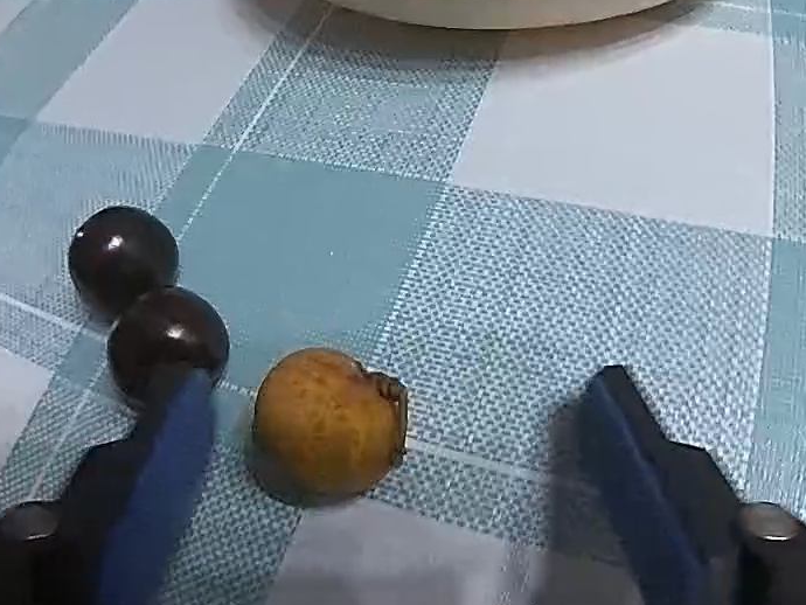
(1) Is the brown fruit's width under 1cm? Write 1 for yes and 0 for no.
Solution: 0
